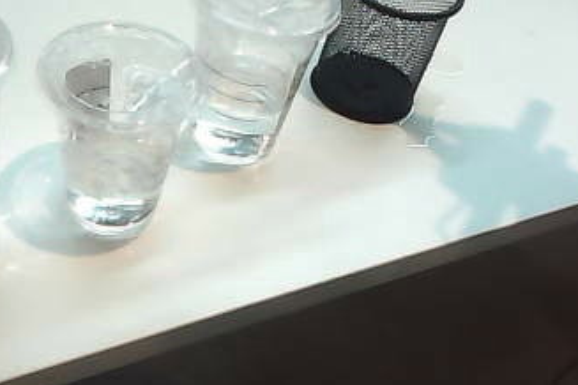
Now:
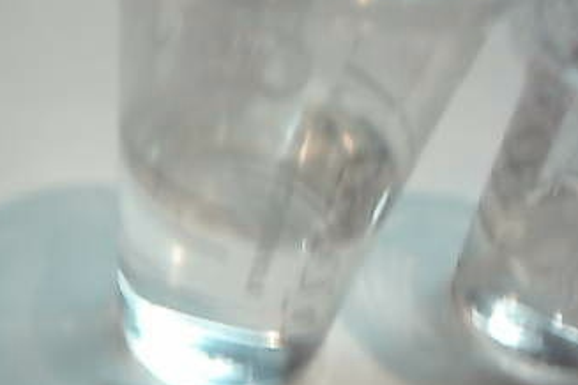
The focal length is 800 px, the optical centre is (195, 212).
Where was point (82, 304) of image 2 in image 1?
out of view
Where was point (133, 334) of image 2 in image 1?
out of view
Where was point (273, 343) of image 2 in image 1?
out of view
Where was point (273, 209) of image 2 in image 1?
out of view
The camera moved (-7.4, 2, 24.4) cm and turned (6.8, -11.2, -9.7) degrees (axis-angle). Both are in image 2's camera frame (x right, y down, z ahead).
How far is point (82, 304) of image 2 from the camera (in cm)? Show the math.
Match in image 1: out of view, so can't triangulate
Estimated depth ≈ 26.2 cm
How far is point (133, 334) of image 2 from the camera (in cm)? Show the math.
Match in image 1: out of view, so can't triangulate
Estimated depth ≈ 23.6 cm
